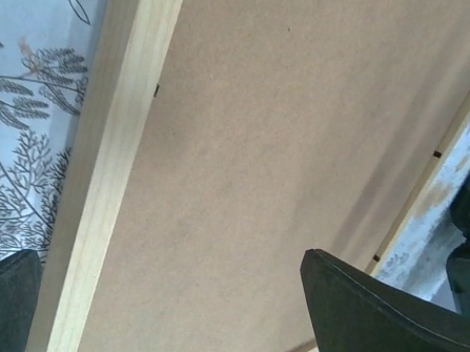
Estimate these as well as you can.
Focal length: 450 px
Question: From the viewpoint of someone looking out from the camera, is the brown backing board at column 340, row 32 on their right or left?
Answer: Right.

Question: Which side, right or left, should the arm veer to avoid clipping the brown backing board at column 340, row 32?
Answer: Left.

